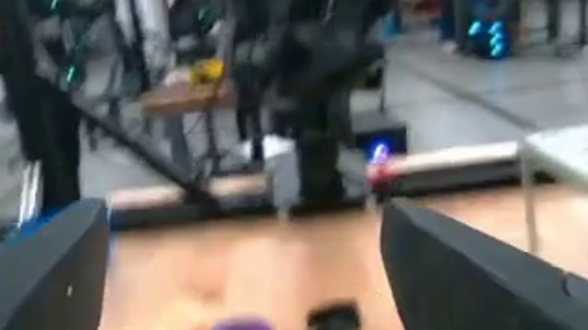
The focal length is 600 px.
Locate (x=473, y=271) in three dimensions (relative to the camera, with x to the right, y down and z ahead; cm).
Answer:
(2.3, 1.3, 8.3)

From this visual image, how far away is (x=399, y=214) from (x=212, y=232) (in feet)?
2.201

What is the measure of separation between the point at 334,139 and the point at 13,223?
0.467 meters

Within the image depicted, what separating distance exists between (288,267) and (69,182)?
0.348 meters

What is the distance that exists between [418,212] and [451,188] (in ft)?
2.330

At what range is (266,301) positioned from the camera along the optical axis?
0.575 metres

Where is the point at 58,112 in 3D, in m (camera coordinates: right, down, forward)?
(-0.313, -0.070, 0.759)

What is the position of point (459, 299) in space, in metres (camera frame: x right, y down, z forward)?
(0.022, 0.018, 0.087)

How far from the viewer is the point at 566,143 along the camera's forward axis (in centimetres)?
46.9

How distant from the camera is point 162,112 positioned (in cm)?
200.5

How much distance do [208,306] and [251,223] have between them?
211mm

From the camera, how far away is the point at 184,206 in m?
0.799

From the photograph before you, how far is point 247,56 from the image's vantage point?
1.889 ft

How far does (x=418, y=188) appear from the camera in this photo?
78.9 cm

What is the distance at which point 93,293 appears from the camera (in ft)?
0.305

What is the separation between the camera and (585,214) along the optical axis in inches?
27.25

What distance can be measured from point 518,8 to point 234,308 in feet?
16.851

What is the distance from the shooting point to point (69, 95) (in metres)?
0.741
